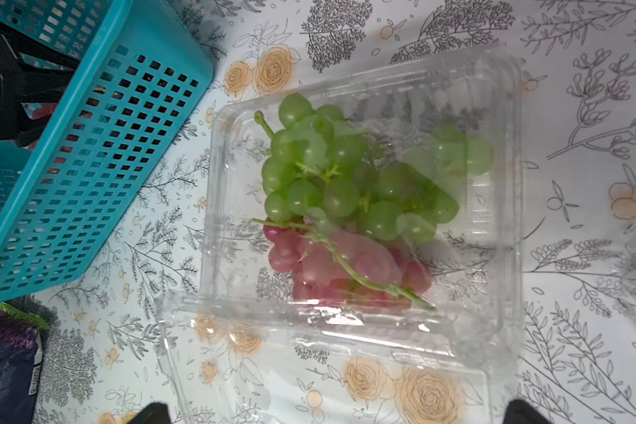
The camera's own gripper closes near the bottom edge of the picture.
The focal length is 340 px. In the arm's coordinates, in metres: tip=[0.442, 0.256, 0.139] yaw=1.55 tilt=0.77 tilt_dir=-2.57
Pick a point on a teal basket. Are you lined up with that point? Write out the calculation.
Teal basket: at (18, 218)
Going straight down, the gripper lands at: (432, 348)
Error right in the image ≈ -0.282 m
Error up in the image ≈ 0.078 m
Image right, in the arm's axes = (cos(yaw), sin(yaw)) = (cos(1.55), sin(1.55)) = (0.021, 1.000)
Image up, in the arm's axes = (-sin(yaw), cos(yaw)) = (-1.000, 0.021)
Move = error right × image right + error up × image up = -0.282 × (0.021, 1.000) + 0.078 × (-1.000, 0.021) = (-0.084, -0.280) m
Target = tip + move = (0.442, 0.256) + (-0.084, -0.280) = (0.358, -0.024) m
Length of the move = √((-0.084)² + (-0.280)²) = 0.292 m
Lined up (within 0.02 m)? 0.292 ≥ 0.02, so no
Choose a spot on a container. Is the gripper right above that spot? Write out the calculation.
Container: at (339, 415)
Going straight down, the gripper lands at: (432, 348)
Error right in the image ≈ -0.063 m
Error up in the image ≈ -0.046 m
Image right, in the arm's axes = (cos(yaw), sin(yaw)) = (cos(1.55), sin(1.55)) = (0.021, 1.000)
Image up, in the arm's axes = (-sin(yaw), cos(yaw)) = (-1.000, 0.021)
Move = error right × image right + error up × image up = -0.063 × (0.021, 1.000) + (-0.046) × (-1.000, 0.021) = (0.045, -0.064) m
Target = tip + move = (0.442, 0.256) + (0.045, -0.064) = (0.487, 0.192) m
Length of the move = √(0.045² + (-0.064)²) = 0.078 m
Lined up (within 0.02 m)? 0.078 ≥ 0.02, so no
